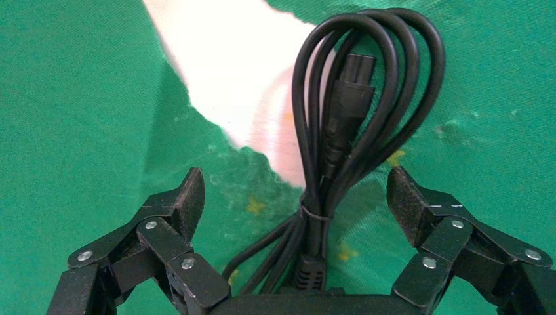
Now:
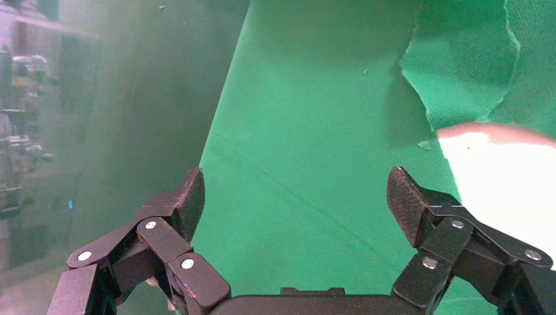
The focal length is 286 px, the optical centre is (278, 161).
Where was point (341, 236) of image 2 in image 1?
[74, 135]
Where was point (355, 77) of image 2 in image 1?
out of view
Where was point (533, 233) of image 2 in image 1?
[228, 73]
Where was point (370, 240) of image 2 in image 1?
[101, 130]
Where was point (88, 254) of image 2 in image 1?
on the gripper
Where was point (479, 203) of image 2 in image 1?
[179, 52]
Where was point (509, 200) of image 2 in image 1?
[203, 41]
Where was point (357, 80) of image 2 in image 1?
out of view
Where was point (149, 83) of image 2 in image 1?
out of view
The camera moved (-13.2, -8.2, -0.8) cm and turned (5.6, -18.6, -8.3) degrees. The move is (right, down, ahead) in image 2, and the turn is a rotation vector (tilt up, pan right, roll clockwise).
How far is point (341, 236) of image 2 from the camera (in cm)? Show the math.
Same point in image 1: (74, 135)
Lens distortion: small
Corrected for the turn = (74, 135) rotated by (-5.6, 18.6, 8.3) degrees = (195, 146)
Shift in x = 195 - 341 = -146 px
Pixels from centre = 195 - 278 = -83 px
Depth = (focal length * move right - pixels from centre * move ahead) / shift = (286 * (-13.2) - (-83) * (-0.8)) / (-146) = (-3775.2 - 66.4) / (-146) = -3841.6 / (-146) = 26.3 cm
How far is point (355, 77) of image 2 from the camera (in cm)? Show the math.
Same point in image 1: out of view, so can't triangulate
Depth by eye ~ 23.4 cm
